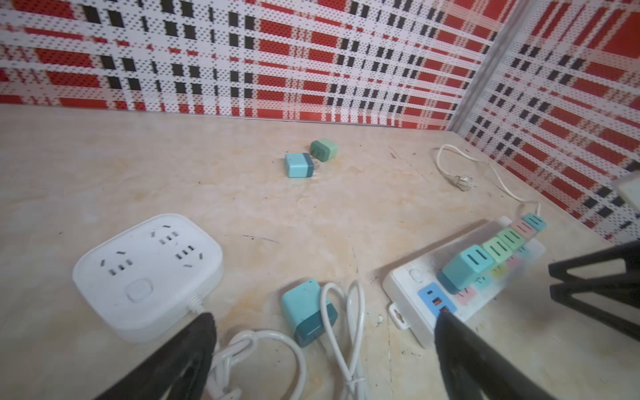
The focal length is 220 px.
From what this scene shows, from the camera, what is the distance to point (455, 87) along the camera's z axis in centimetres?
75.4

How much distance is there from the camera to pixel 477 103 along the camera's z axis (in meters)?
0.782

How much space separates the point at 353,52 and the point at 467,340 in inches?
25.09

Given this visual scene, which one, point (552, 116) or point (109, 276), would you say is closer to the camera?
point (109, 276)

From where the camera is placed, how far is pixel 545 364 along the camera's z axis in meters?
0.256

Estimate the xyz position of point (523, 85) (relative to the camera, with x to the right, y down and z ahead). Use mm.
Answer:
(586, -310, 663)

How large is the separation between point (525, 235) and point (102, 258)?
0.474 metres

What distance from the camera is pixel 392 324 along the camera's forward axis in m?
0.251

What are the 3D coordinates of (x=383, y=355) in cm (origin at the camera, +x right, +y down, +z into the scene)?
(5.8, 14.8, 22.5)

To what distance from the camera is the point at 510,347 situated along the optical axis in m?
0.261

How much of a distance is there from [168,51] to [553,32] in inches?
36.96

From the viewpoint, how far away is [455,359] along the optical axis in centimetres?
8.0

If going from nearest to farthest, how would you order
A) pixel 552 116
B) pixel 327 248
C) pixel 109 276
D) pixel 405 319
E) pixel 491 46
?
pixel 109 276, pixel 405 319, pixel 327 248, pixel 552 116, pixel 491 46

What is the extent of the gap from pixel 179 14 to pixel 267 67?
0.579 feet

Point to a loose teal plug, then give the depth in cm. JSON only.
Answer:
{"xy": [307, 312], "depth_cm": 21.2}

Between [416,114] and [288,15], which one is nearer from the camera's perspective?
[288,15]

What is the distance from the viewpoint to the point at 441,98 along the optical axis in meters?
0.764

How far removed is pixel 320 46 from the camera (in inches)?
21.23
